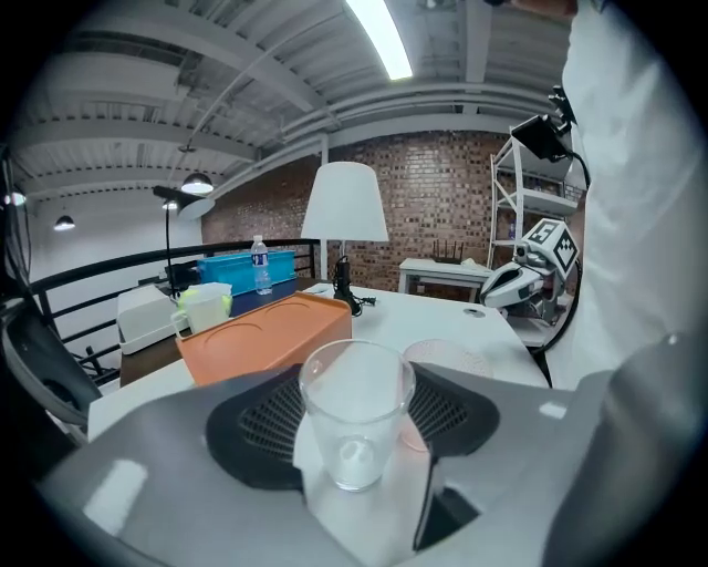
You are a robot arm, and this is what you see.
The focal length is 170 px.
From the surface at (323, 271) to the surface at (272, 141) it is 2.87 m.
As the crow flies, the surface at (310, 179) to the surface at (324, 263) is 1.40 m.
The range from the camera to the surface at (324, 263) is 2.50 m.
